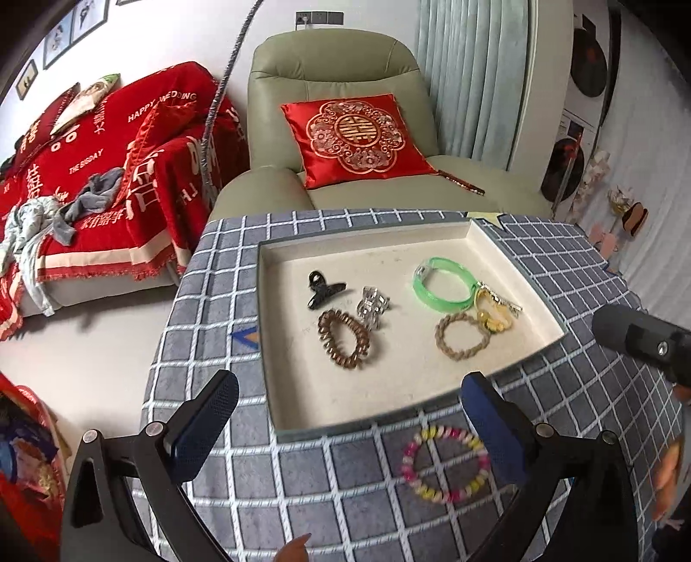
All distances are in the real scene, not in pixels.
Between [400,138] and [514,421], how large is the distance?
34.86 inches

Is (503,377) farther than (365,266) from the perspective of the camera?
No

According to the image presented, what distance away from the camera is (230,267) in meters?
0.311

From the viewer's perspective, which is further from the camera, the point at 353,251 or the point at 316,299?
the point at 353,251

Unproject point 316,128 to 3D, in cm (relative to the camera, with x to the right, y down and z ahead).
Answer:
(-9.8, -51.5, 70.4)

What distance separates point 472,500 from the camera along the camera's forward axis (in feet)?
0.463

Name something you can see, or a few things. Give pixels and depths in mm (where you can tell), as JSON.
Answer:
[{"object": "green armchair", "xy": [336, 65]}, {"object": "red-covered sofa", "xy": [85, 148]}, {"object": "red cushion", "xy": [356, 136], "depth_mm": 710}, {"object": "metal pole", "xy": [220, 95], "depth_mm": 440}, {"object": "brown coil hair tie", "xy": [343, 338]}, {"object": "clear clip", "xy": [373, 306]}]

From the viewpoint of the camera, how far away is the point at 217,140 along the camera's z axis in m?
0.896

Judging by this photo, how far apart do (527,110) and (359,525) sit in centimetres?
124.5

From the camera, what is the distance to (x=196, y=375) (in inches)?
8.26

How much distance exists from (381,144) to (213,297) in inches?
27.44

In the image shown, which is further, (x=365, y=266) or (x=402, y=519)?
(x=365, y=266)

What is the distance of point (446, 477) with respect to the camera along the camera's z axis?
0.514ft

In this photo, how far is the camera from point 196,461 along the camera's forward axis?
0.213 feet

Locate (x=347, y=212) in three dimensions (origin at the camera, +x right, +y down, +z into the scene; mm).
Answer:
(-2, -127, 396)

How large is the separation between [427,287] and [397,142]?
0.668 meters

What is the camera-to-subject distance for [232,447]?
0.560ft

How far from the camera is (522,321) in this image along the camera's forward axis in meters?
0.258
